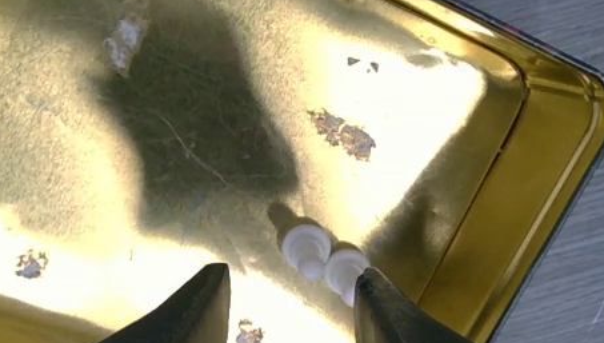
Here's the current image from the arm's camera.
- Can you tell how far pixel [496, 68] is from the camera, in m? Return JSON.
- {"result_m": 0.183}
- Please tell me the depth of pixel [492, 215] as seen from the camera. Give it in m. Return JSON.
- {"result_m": 0.177}
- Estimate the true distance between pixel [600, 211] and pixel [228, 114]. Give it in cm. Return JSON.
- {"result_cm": 13.3}
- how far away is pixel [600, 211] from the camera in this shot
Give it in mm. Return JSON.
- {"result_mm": 201}
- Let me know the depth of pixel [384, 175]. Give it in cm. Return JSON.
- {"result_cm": 18.8}
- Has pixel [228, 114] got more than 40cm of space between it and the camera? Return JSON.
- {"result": false}
